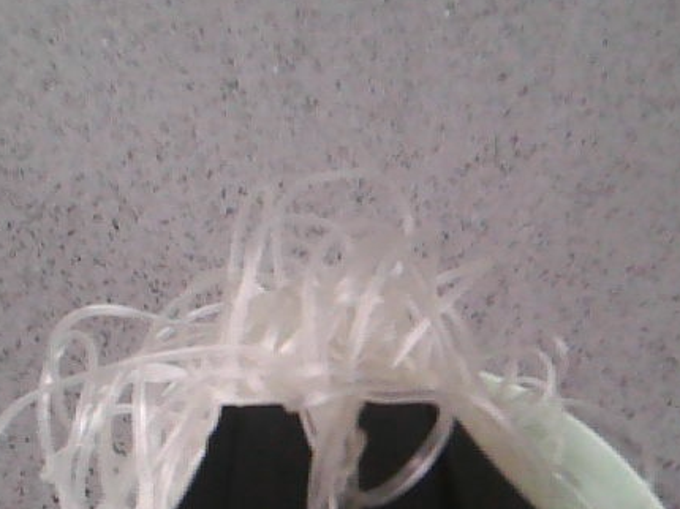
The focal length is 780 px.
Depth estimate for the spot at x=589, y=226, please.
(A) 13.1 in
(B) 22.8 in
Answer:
(A) 13.1 in
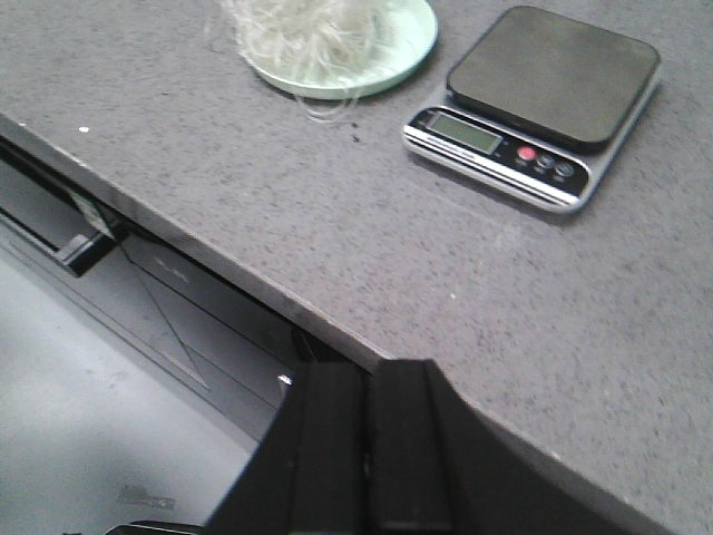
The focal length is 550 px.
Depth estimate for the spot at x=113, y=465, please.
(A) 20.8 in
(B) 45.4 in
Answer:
(B) 45.4 in
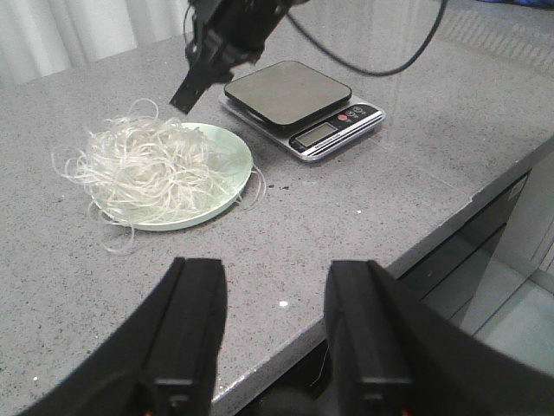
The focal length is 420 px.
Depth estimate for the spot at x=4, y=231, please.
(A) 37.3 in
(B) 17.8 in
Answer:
(B) 17.8 in
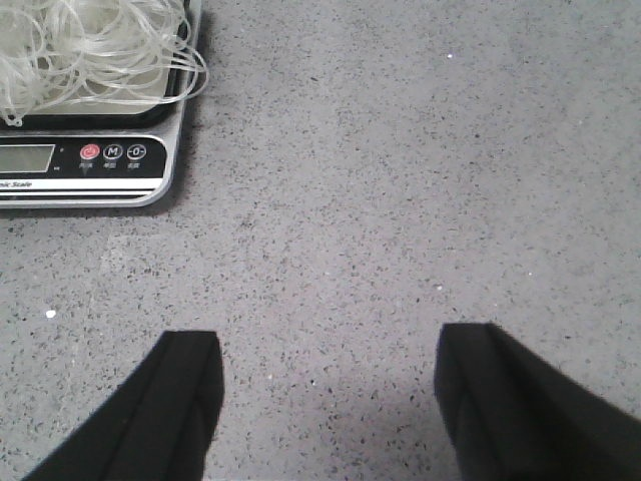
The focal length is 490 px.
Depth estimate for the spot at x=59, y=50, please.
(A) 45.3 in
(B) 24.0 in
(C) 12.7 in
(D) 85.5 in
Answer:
(C) 12.7 in
